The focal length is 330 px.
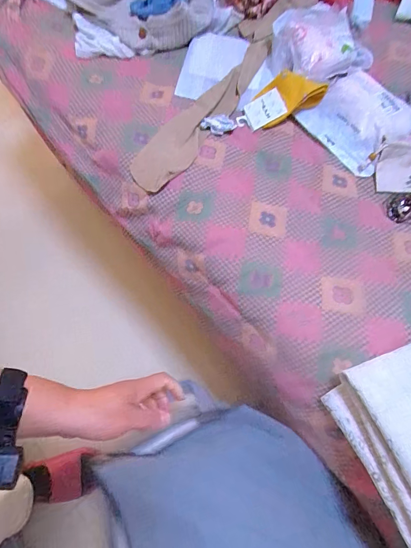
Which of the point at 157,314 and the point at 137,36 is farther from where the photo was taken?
the point at 157,314

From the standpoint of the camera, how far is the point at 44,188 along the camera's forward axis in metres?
1.335

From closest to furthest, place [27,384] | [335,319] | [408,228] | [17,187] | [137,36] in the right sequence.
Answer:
[27,384], [335,319], [408,228], [137,36], [17,187]

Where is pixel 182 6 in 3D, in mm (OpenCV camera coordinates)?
(-40, -477, 593)

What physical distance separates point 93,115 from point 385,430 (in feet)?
2.120

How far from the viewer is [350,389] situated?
1.340ft

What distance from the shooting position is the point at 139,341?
4.815 ft

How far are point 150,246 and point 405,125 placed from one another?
1.602ft

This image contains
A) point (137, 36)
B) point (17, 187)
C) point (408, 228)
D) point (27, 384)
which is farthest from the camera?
point (17, 187)

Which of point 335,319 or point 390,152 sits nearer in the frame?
point 335,319

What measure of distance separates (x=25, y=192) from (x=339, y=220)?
4.089 feet

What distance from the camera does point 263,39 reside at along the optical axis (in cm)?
64.6

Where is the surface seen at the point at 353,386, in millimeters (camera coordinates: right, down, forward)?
(179, 136, 402)

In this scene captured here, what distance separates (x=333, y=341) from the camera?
0.454 meters

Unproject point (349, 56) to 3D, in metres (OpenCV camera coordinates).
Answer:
(0.268, -0.403, 0.617)

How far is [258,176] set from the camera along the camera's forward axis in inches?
21.60

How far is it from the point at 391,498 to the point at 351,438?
7.0 cm

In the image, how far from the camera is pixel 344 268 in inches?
19.74

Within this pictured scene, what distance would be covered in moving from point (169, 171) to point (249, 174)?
5.25 inches

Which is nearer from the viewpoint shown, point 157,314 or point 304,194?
point 304,194

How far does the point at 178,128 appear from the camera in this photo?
22.12 inches

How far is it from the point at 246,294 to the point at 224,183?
187 mm

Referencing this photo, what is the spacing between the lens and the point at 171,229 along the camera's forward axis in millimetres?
531
